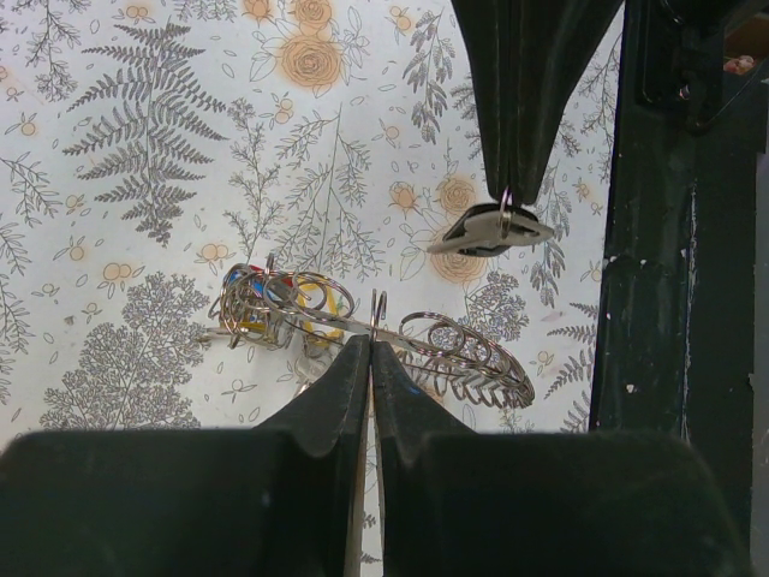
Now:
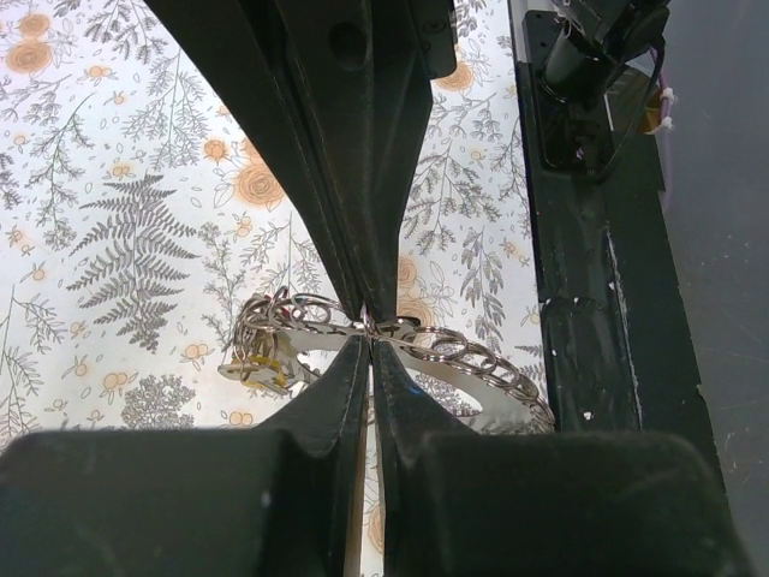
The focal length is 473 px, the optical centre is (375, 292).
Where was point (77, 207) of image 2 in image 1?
[79, 50]
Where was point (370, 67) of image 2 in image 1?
moved
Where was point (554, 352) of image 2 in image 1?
[609, 316]
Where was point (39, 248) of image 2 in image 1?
[29, 94]
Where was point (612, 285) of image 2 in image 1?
[684, 252]
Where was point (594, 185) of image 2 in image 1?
[688, 134]
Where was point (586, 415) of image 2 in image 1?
[629, 387]
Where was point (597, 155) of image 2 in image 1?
[705, 99]
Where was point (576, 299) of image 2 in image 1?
[643, 262]
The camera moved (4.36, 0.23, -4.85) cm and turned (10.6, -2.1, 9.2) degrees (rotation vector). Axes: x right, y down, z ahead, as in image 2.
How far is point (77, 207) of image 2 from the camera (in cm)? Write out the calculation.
In image 1: (79, 50)
Lens distortion: small
Without the rotation = (79, 50) rotated by (-10.6, 2.1, -9.2) degrees = (95, 199)
Disparity in x = 95 - 77 = 18 px
Pixels from centre = 95 - 375 = -280 px
Depth = (focal length × move right - pixels from centre × move ahead) / disparity = (473 × 4.36 - (-280) × (-4.85)) / 18 = (2062.28 - 1358) / 18 = 704.28 / 18 = 39.1 cm
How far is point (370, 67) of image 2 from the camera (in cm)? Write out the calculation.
In image 1: it moved, so can't triangulate
Depth by eye ≈ 10.3 cm
